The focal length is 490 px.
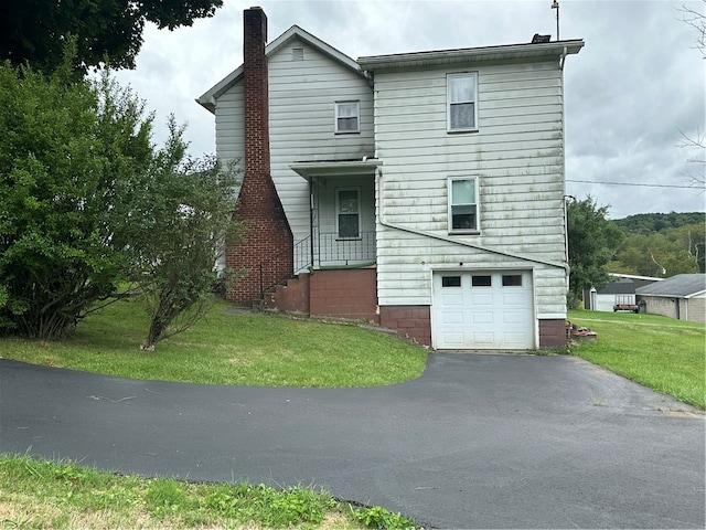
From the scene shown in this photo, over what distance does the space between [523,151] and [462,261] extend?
341cm

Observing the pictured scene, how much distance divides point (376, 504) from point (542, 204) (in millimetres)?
11342

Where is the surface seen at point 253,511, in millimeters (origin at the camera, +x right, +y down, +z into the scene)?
(-690, 1703, 3367)

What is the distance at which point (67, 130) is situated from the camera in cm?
810

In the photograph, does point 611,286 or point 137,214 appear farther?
point 611,286

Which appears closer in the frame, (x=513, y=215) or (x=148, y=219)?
(x=148, y=219)

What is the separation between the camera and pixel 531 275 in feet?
43.8

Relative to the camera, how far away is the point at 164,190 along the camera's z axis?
8344 millimetres

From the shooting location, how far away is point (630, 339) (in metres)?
16.2

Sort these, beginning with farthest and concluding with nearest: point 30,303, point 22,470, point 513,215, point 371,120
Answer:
point 371,120, point 513,215, point 30,303, point 22,470

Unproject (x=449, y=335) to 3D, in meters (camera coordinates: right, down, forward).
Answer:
(2.70, 1.96, 13.62)

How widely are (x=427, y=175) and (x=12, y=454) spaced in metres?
11.5

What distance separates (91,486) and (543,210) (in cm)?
1236

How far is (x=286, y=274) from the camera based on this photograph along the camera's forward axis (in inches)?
623

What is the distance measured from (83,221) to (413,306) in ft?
27.9

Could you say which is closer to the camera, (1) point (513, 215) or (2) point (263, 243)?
(1) point (513, 215)

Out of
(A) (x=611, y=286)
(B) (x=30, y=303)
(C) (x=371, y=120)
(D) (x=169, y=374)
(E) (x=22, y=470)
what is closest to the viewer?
(E) (x=22, y=470)

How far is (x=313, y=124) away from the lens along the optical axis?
16.0 meters

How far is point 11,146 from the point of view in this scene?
7902mm

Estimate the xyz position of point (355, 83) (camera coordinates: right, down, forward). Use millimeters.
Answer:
(90, -5938, 15953)

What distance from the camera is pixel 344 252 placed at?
51.1 feet

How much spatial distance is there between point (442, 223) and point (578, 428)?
8.32 metres

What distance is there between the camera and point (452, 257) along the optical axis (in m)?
13.5
